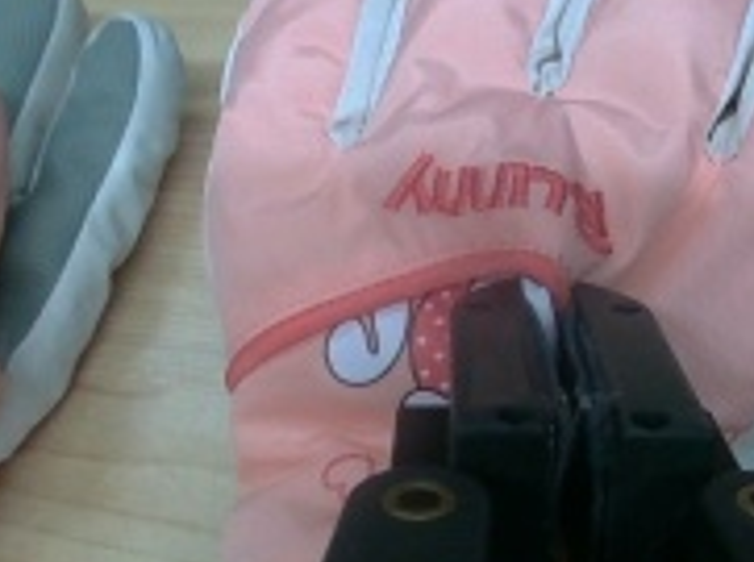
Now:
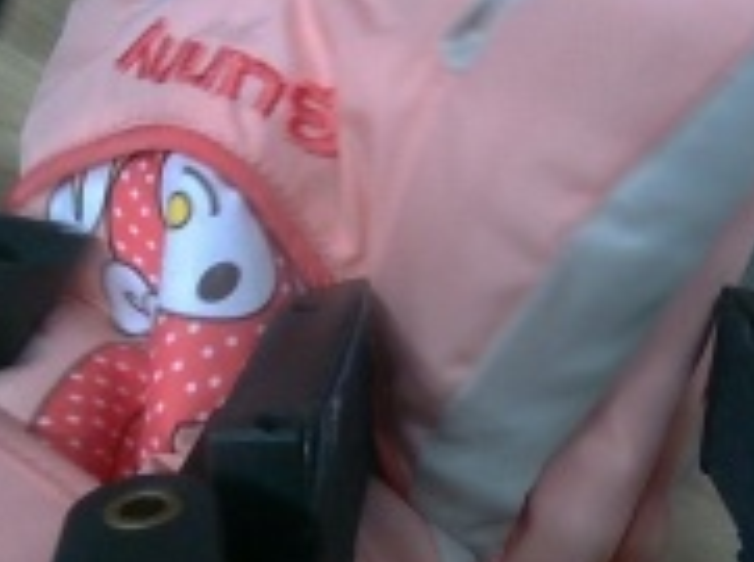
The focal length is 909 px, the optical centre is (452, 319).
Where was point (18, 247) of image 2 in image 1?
moved
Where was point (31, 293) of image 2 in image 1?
moved
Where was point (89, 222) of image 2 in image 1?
moved
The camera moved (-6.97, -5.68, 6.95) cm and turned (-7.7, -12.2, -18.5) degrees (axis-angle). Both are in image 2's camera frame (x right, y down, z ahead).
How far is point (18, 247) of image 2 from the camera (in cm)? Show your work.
Same point in image 1: it moved, so can't triangulate
Depth ≈ 8.9 cm
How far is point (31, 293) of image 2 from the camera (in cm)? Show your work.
Same point in image 1: it moved, so can't triangulate
Depth ≈ 8.9 cm
